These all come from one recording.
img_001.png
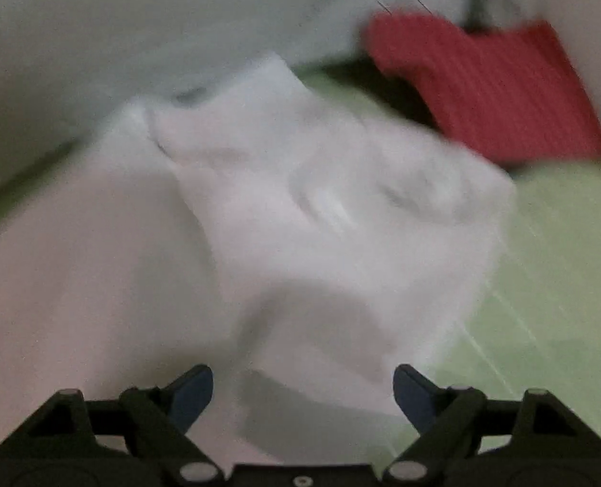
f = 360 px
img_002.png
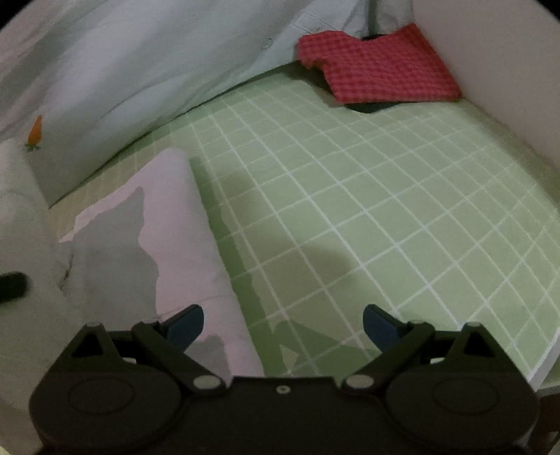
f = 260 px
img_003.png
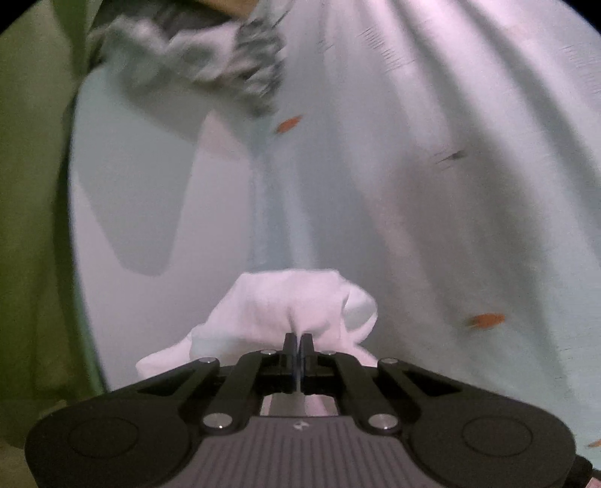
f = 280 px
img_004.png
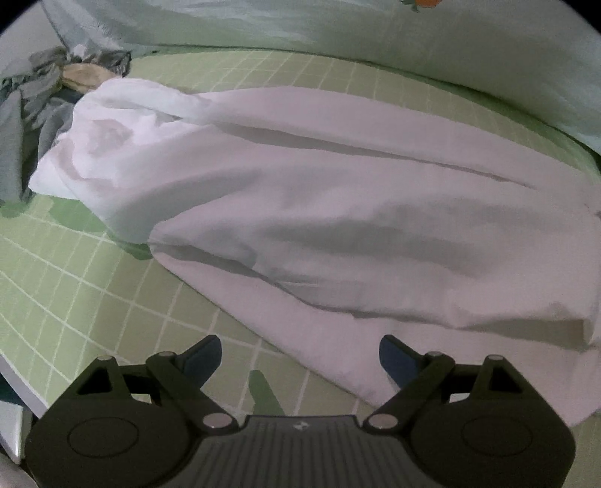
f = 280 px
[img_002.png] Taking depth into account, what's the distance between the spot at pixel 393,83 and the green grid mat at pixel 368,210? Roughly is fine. 10 inches or so.
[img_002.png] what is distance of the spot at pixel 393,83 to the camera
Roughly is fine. Depth: 12 inches.
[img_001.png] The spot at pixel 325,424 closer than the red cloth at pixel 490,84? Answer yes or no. yes
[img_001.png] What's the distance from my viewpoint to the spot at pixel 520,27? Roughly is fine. It's roughly 13 inches from the lens.
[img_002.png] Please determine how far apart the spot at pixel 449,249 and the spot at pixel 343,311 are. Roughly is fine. Looks like 4 inches.
